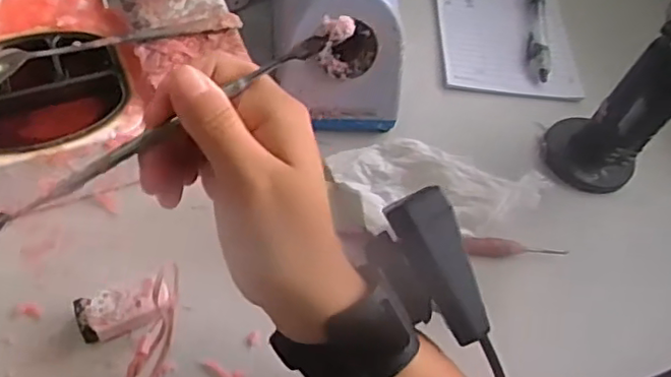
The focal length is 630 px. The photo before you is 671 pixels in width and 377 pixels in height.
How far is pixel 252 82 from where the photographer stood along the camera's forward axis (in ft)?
0.838

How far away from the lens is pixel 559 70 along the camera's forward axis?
49.1 centimetres

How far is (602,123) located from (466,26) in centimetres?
14.9

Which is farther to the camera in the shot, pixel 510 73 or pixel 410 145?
pixel 510 73

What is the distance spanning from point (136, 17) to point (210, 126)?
0.620 ft

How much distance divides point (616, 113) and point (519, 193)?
3.22 inches

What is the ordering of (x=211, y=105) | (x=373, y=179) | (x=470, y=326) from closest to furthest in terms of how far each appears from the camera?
(x=211, y=105) → (x=470, y=326) → (x=373, y=179)

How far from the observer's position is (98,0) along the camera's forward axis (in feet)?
1.416

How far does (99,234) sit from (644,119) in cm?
32.7

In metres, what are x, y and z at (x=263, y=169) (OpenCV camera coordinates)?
(-0.027, -0.007, 0.237)

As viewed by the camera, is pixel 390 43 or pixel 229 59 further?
pixel 390 43

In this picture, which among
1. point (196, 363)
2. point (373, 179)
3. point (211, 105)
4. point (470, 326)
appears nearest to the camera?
point (211, 105)

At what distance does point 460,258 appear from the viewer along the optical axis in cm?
28.7

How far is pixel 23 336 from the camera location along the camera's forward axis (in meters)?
0.338

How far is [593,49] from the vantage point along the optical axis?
53.9 centimetres

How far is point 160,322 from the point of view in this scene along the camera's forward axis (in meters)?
0.343

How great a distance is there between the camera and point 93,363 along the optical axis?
337 mm

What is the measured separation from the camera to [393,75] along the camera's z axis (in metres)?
0.416

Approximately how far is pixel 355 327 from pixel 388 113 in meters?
0.202

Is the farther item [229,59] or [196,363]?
[196,363]

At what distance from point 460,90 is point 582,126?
0.285 feet

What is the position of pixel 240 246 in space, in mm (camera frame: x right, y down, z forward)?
(-38, 23, 248)

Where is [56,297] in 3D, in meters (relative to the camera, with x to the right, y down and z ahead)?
(-0.161, 0.063, 0.354)
